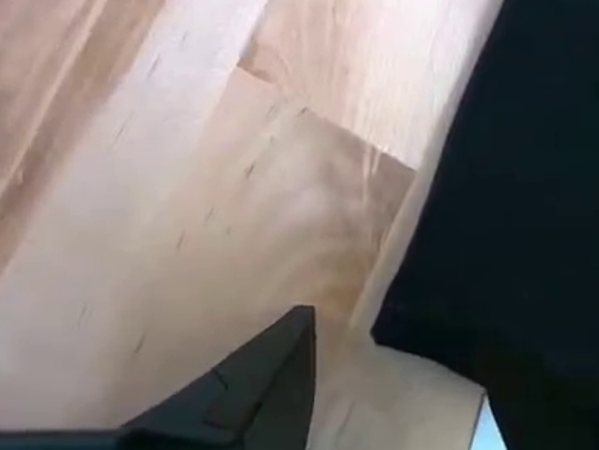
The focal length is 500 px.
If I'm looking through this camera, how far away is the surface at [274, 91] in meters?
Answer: 0.106 metres
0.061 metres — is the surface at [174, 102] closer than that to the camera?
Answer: no
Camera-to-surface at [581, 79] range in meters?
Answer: 0.117 metres
